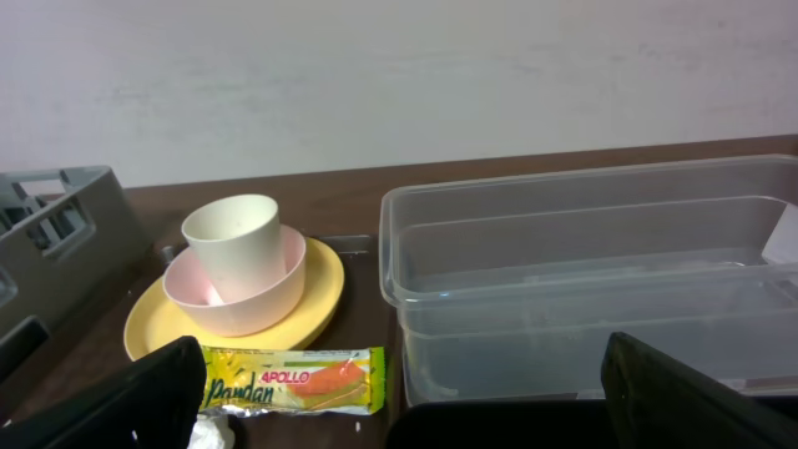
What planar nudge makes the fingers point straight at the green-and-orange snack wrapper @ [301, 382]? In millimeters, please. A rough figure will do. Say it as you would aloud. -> left by sixty-five millimetres, then down by one hundred forty-one millimetres
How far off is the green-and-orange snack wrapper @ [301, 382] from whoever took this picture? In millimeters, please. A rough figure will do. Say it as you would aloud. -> two hundred seventy-four millimetres
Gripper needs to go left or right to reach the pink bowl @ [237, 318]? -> left
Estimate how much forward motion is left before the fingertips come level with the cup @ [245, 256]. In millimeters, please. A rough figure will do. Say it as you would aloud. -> one hundred ninety-six millimetres
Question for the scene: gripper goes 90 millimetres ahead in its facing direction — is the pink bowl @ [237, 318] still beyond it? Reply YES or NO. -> YES
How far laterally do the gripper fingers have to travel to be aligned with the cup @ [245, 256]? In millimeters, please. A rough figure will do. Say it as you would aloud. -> left by one hundred fifteen millimetres
